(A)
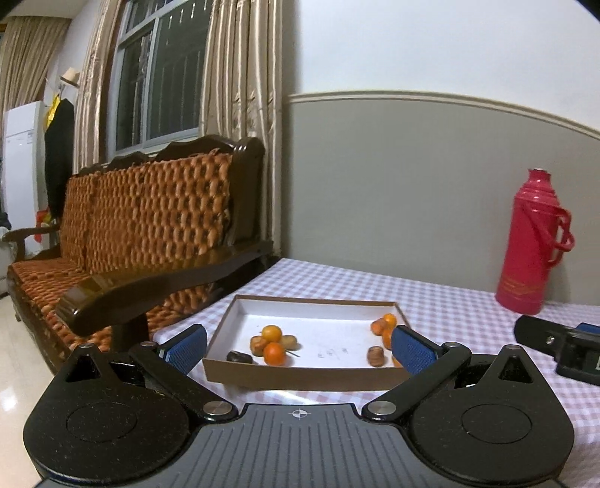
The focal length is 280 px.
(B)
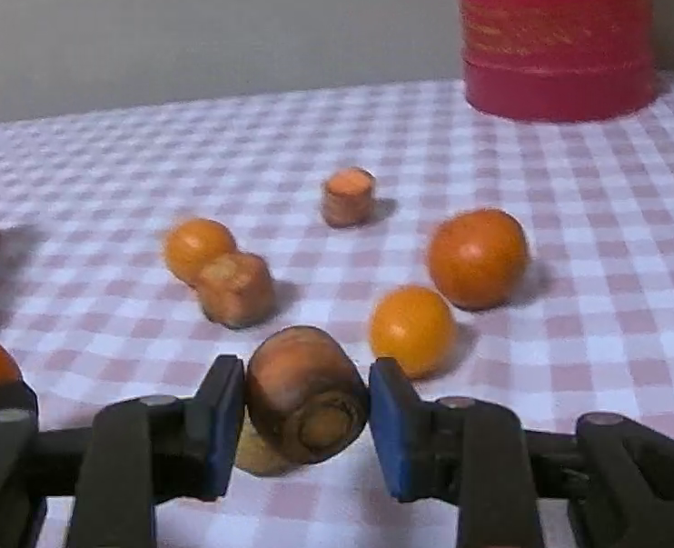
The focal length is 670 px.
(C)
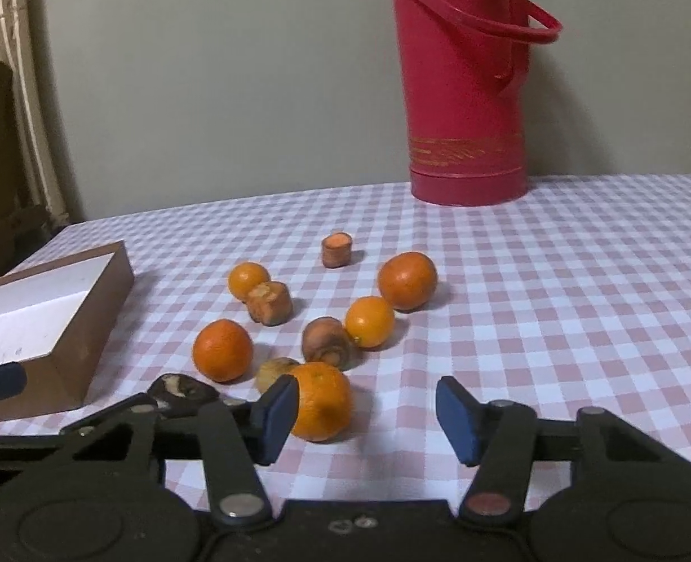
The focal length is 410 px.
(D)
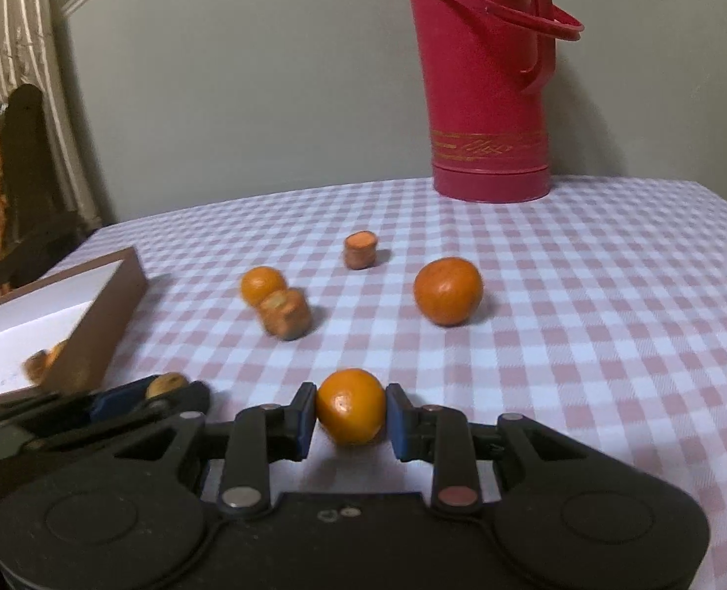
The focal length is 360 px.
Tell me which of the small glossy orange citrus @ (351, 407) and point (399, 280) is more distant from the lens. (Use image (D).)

point (399, 280)

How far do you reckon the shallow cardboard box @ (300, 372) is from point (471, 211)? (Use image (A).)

65.9 cm

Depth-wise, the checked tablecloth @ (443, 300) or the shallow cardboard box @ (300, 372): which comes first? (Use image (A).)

the shallow cardboard box

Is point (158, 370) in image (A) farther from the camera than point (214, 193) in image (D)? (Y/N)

N

